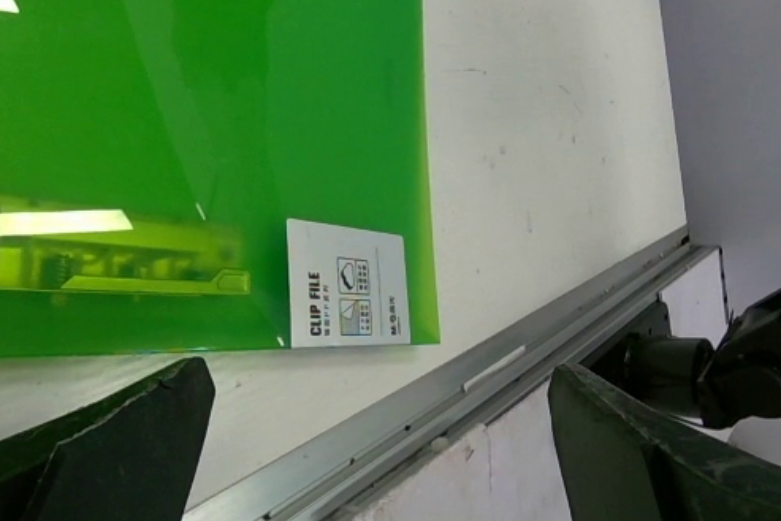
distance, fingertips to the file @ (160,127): 13 cm
